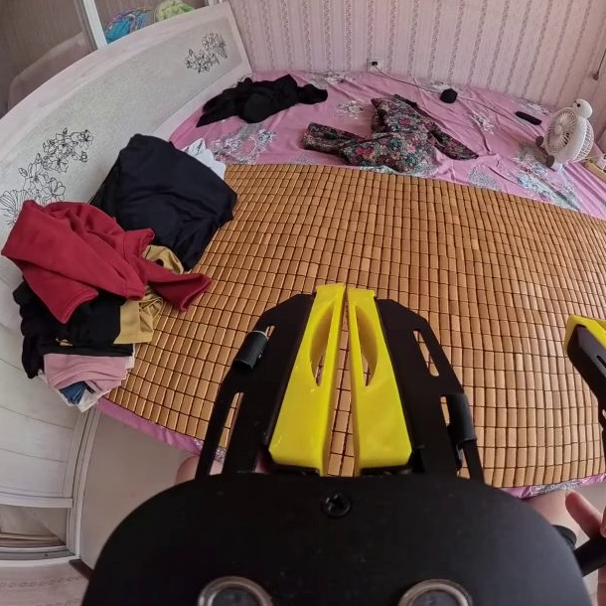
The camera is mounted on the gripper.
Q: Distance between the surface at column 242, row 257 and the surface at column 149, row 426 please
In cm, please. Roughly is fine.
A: That's roughly 50 cm.
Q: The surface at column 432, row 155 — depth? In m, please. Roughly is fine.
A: The camera is 0.91 m from the surface at column 432, row 155.
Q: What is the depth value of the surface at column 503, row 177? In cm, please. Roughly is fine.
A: Maybe 83 cm.
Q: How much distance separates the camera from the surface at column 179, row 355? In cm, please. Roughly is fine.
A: 66 cm, roughly.
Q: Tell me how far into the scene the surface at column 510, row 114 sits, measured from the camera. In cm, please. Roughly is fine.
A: Its depth is about 109 cm.
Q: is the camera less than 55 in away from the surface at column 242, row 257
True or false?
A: true
